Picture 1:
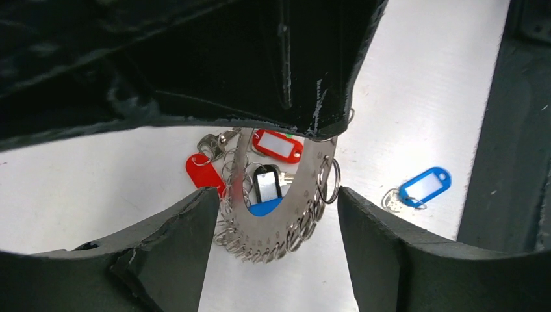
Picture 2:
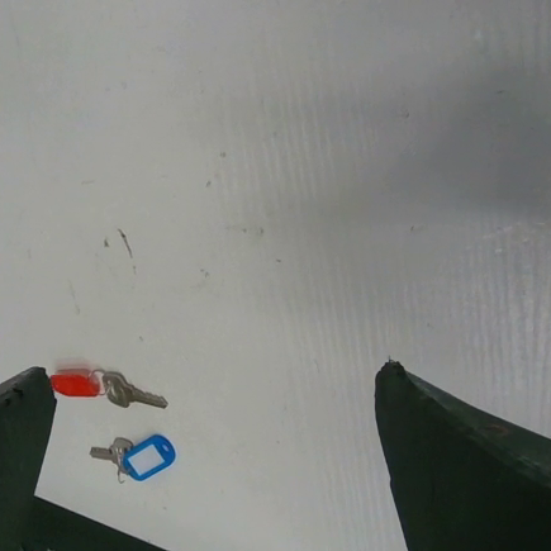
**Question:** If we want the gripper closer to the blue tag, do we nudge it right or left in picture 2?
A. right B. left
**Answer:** B.

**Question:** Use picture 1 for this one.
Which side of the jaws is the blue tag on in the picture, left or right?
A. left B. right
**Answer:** B.

